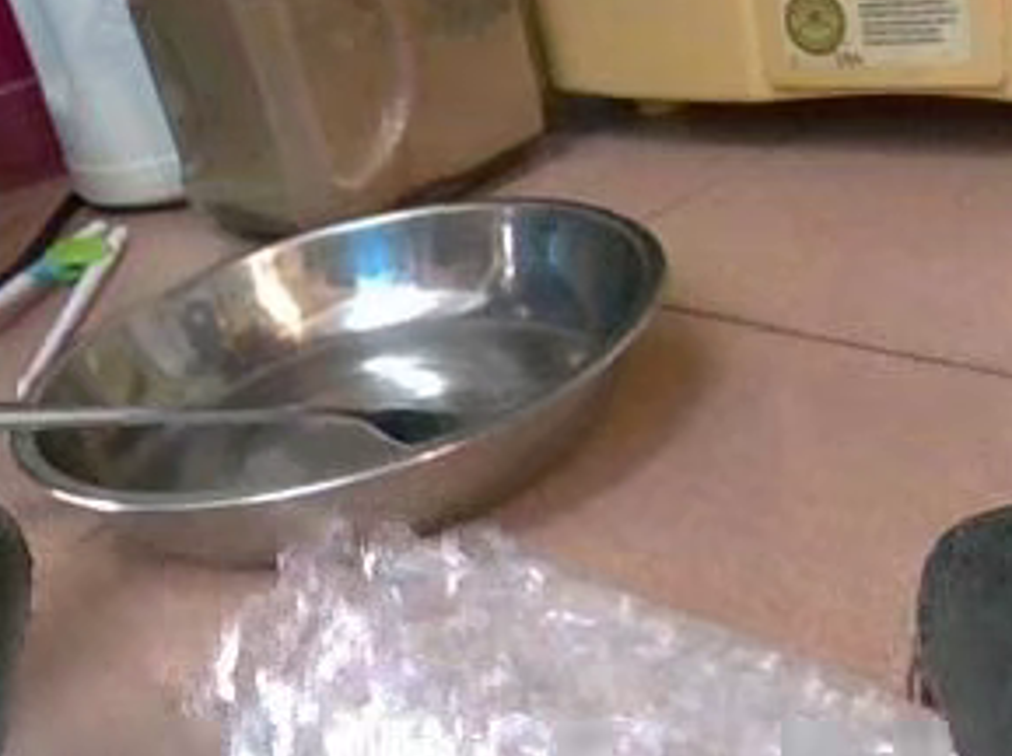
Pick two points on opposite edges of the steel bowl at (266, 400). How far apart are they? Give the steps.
Real size ~ 14.7 cm
Opposite edges: (15, 454), (645, 320)
Size in pixels = sqrt((645 - 15)**2 + (454 - 320)**2) = 644 px
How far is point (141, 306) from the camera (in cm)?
39.2
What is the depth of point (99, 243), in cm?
54.3
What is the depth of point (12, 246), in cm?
59.8
